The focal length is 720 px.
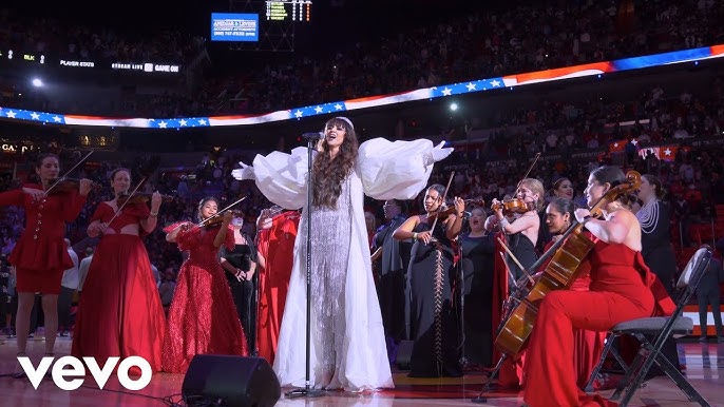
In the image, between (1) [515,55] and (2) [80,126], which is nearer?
(1) [515,55]

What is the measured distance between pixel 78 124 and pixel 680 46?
2274cm

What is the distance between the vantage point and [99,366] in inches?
229

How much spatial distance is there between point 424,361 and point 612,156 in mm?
13101

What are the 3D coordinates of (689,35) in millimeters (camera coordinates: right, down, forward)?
(8862, -4552, 19438)

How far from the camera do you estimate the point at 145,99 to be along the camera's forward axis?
3169 centimetres

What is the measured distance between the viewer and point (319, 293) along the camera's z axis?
506 centimetres

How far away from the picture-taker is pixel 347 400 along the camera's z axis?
4.44m

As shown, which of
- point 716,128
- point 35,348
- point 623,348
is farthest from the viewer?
point 716,128

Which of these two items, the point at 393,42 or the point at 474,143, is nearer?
the point at 474,143

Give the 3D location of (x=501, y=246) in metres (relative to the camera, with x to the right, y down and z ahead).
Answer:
(1.15, 0.35, 5.89)

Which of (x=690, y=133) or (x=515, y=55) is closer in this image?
(x=690, y=133)

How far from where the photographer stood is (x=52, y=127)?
1217 inches

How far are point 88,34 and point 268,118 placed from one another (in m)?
10.5

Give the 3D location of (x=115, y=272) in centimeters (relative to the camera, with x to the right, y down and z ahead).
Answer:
(-206, 58, 600)

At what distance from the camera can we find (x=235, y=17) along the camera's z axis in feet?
91.8

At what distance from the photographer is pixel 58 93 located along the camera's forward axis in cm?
3234

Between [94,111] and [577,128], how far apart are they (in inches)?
796

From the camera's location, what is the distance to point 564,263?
13.5 feet

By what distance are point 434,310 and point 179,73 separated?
2906 centimetres

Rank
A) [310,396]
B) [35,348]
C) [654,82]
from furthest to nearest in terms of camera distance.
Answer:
1. [654,82]
2. [35,348]
3. [310,396]

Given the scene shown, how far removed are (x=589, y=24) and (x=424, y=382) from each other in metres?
19.9

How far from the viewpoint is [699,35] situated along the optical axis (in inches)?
758
